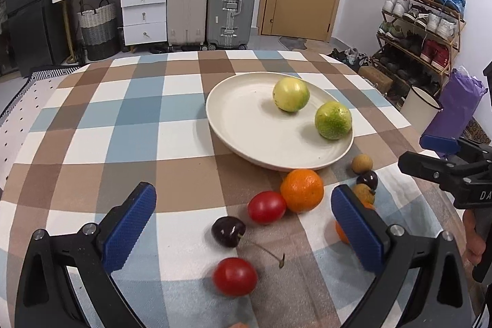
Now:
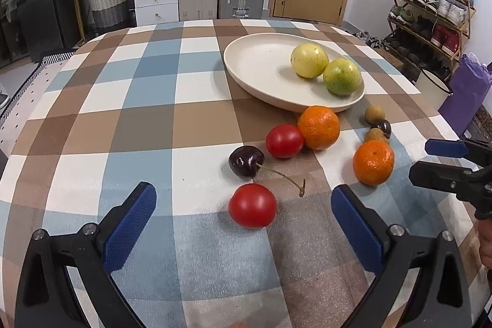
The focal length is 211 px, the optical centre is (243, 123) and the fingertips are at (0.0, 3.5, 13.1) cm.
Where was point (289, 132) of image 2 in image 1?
[271, 200]
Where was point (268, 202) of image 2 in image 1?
[250, 274]
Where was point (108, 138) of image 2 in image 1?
[93, 197]
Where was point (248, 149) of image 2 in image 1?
[230, 220]
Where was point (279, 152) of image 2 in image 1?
[261, 219]
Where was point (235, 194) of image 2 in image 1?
[218, 266]
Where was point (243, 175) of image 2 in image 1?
[225, 246]
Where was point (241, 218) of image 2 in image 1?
[225, 287]
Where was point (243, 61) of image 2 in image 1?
[227, 108]
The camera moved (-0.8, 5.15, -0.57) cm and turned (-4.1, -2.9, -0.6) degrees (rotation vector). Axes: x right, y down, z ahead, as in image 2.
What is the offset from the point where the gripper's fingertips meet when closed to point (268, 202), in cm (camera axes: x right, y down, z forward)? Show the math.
Same point in image 1: (250, 274)
Lens distortion: too large to triangulate
Depth ≈ 14.2 cm
Right of the camera ≈ 1.8 cm
Down from the camera ≈ 5.6 cm
From the fingertips = (right, down, depth) − fingertips = (1.8, 5.6, 14.2) − (0.0, 3.5, 13.1) = (1.8, 2.1, 1.1) cm
Would the fingertips close on that exact spot? no
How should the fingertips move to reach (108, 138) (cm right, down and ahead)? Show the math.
Same point in image 1: (93, 197)
Lens distortion: too large to triangulate
Depth ≈ 20.4 cm
Right of the camera ≈ -15.2 cm
Down from the camera ≈ 1.7 cm
From the fingertips = (right, down, depth) − fingertips = (-15.2, 1.7, 20.4) − (0.0, 3.5, 13.1) = (-15.2, -1.8, 7.3) cm
Would the fingertips close on that exact spot? no
